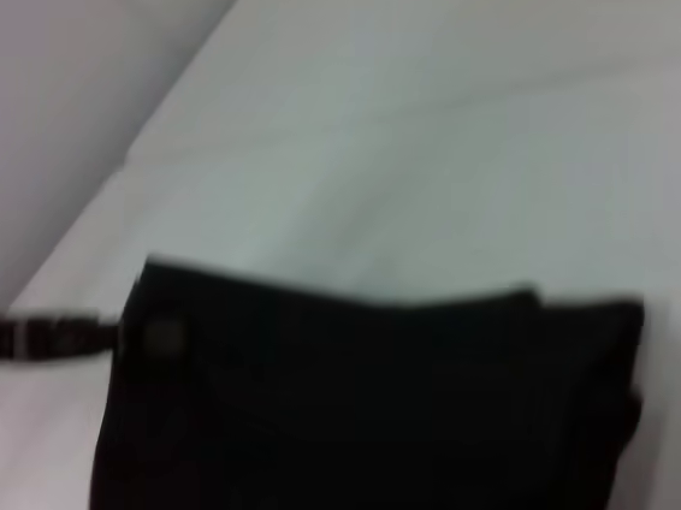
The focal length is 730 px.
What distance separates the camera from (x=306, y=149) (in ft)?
1.863

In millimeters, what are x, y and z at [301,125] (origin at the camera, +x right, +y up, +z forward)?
(-32, 106, 601)

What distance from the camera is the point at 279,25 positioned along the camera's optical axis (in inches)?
31.42

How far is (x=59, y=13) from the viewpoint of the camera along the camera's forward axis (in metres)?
0.845

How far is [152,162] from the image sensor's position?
2.537ft

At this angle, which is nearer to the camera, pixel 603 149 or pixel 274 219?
pixel 603 149

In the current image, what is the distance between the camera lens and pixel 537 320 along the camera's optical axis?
30.3 centimetres

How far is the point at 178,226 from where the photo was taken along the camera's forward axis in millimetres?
624

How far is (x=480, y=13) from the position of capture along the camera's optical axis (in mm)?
532

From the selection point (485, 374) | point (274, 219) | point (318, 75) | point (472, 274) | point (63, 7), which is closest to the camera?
point (485, 374)

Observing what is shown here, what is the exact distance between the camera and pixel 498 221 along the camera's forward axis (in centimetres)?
37.4

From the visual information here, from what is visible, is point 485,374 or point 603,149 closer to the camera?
point 485,374

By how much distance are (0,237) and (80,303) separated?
23.5 centimetres

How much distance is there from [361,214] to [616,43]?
0.176 metres

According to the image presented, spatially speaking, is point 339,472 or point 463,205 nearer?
point 339,472

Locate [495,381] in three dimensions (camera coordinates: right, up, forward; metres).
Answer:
(0.063, -0.051, 0.293)

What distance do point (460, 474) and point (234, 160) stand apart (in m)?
0.426

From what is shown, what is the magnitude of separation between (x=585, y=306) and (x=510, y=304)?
32mm

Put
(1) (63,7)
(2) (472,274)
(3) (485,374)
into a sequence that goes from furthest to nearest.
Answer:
1. (1) (63,7)
2. (2) (472,274)
3. (3) (485,374)

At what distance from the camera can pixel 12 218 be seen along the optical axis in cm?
83.0

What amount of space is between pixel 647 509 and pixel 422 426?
3.65 inches

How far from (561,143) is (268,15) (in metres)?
0.550

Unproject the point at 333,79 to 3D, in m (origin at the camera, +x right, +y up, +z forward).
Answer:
(-0.005, 0.148, 0.620)
